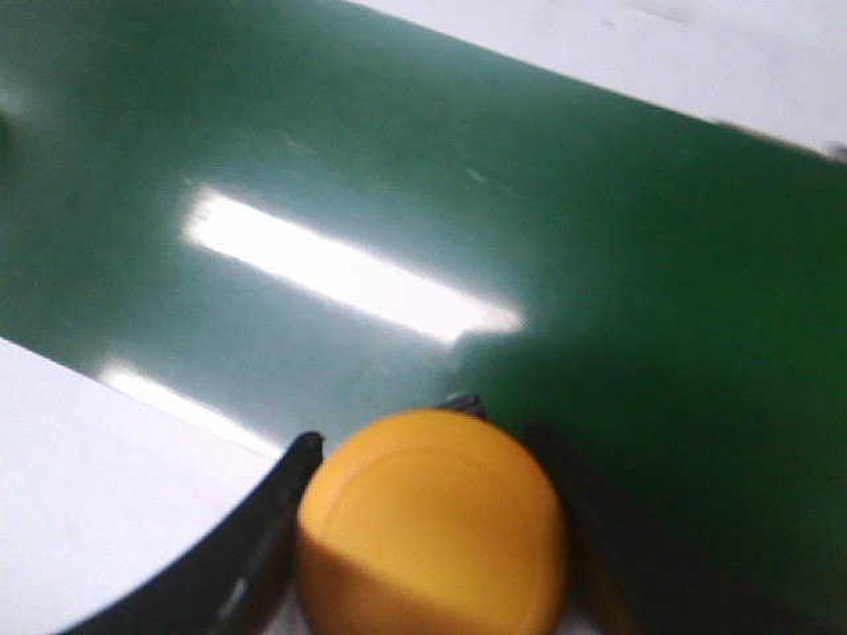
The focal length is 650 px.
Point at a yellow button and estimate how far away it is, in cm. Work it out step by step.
Pixel: (430, 523)
Endpoints: (298, 522), (563, 522)
Size in the image = 563 − 298 = 265 px
Actual size ≈ 3.5 cm
Distance from the camera = focal length × actual size / size in the image = 650 × 3.5 / 265 = 8.6 cm
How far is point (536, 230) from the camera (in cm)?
20.1
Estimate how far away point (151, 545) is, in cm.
28.4
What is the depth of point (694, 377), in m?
0.191
